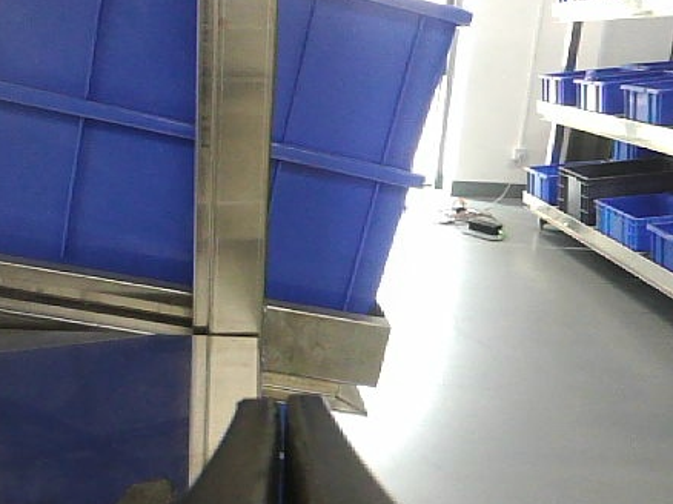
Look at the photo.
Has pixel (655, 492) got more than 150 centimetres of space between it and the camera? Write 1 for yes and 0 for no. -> 1
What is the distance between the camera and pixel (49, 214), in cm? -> 72.2
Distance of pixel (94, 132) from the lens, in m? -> 0.701
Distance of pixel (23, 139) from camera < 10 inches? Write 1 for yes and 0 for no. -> 0
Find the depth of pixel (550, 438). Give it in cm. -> 237.1
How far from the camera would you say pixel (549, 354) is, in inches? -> 117.1
